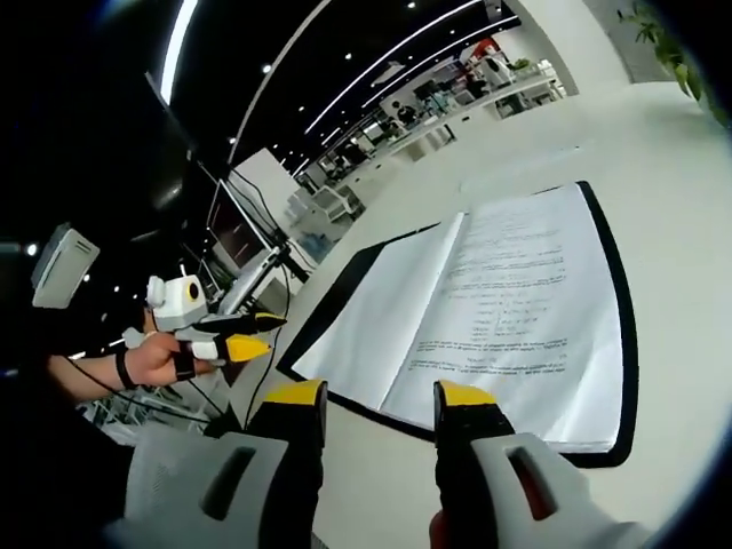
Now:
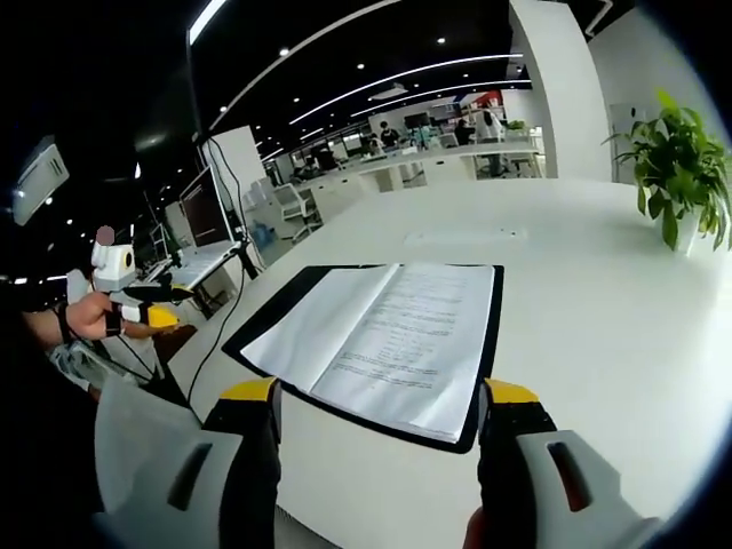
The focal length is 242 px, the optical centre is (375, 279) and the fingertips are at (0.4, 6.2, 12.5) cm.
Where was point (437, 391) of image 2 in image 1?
[577, 372]
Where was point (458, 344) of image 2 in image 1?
[581, 290]
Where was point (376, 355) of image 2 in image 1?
[469, 336]
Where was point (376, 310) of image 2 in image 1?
[453, 273]
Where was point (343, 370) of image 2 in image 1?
[424, 368]
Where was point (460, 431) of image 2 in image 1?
[616, 432]
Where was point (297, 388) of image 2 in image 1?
[364, 405]
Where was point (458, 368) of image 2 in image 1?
[595, 326]
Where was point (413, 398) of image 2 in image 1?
[541, 393]
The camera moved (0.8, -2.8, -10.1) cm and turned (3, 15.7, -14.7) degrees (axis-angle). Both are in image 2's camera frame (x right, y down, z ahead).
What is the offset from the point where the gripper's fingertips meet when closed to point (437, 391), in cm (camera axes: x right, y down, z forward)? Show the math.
In image 1: (577, 372)
Lens distortion: too large to triangulate
Depth by eye: about 22.2 cm
Right of the camera: about 6.3 cm
Down from the camera: about 11.4 cm
Offset = (right, down, depth) - fingertips = (6.3, 11.4, 22.2) - (0.4, 6.2, 12.5) = (5.9, 5.2, 9.7) cm
Between the fingers? no
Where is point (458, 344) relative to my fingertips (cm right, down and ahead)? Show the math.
In image 1: (581, 290)
Lens distortion: too large to triangulate
Depth by eye: about 27.1 cm
Right of the camera: about 9.9 cm
Down from the camera: about 7.8 cm
Offset = (right, down, depth) - fingertips = (9.9, 7.8, 27.1) - (0.4, 6.2, 12.5) = (9.5, 1.6, 14.6) cm
Between the fingers? no
